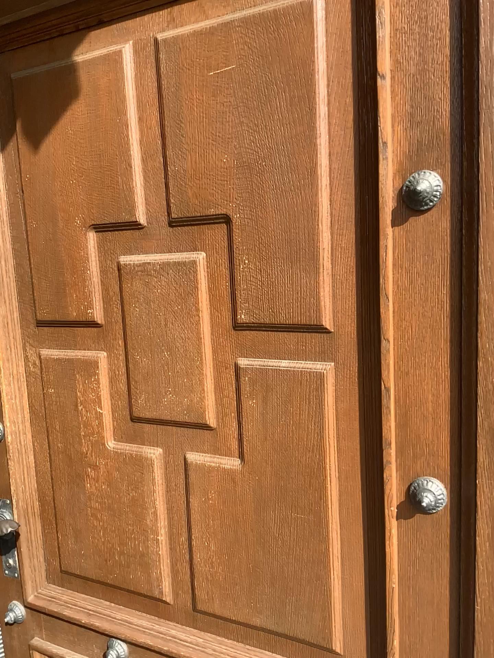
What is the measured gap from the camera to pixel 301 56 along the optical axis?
3.15ft

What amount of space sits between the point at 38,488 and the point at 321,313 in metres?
0.92

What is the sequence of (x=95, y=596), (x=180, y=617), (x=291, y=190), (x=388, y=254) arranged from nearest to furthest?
(x=388, y=254) < (x=291, y=190) < (x=180, y=617) < (x=95, y=596)

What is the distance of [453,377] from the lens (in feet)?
2.98

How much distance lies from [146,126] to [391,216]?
0.54 metres

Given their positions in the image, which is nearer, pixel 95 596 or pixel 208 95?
pixel 208 95

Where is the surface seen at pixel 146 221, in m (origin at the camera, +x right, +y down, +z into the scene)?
(-0.21, -0.21, 1.16)

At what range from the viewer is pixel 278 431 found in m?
1.08

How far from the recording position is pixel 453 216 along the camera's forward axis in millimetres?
870

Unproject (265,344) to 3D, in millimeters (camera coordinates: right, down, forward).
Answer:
(38, 45, 1081)

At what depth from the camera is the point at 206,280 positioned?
1.12 meters

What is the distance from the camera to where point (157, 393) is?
1.21m

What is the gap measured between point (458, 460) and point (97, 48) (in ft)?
3.54

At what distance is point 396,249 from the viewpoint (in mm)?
931

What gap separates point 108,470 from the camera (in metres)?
1.30

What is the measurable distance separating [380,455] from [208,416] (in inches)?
14.4

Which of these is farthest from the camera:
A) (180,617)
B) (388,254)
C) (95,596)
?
(95,596)

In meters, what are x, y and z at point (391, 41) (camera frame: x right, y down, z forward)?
(0.23, -0.45, 0.88)

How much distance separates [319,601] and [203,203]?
0.82 m

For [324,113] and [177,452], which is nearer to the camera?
[324,113]

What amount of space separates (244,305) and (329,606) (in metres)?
0.62

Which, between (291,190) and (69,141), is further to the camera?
(69,141)

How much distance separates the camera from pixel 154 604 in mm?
1304
